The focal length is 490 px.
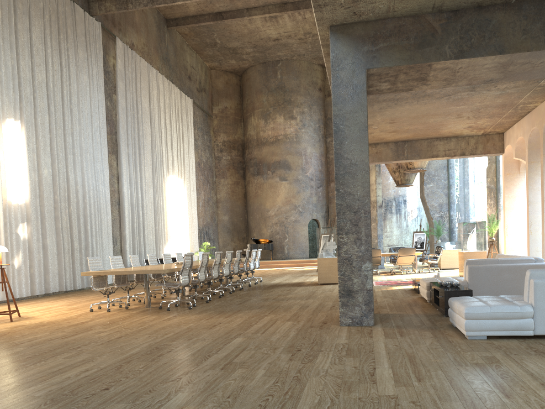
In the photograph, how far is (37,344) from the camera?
226 inches

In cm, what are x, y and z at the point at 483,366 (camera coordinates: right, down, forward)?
(177, 135, 393)

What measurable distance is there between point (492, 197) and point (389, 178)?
984 cm

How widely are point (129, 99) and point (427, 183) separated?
1194 centimetres

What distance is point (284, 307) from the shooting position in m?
8.38

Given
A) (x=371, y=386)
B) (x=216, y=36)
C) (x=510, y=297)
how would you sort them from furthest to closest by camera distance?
1. (x=216, y=36)
2. (x=510, y=297)
3. (x=371, y=386)

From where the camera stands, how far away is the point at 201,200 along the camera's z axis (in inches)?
1034

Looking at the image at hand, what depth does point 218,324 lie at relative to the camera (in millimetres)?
6786

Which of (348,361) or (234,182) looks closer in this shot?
(348,361)

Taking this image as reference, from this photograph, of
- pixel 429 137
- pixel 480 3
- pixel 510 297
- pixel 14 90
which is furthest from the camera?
pixel 429 137

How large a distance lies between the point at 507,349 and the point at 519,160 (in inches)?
363

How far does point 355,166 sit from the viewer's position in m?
6.33

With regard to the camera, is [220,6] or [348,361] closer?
[348,361]

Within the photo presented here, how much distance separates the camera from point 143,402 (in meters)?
3.30

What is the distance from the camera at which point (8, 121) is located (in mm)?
12090

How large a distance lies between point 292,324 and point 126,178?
12792 mm

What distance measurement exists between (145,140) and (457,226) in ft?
144

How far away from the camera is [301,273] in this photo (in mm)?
18557

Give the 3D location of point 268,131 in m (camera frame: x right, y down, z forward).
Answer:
(-0.25, -4.12, 28.52)

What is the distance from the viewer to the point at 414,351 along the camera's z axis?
4.58m

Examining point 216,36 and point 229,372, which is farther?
point 216,36

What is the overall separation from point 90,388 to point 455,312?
13.2 feet

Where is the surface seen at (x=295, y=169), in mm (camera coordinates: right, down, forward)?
(1319, -1952, 28104)
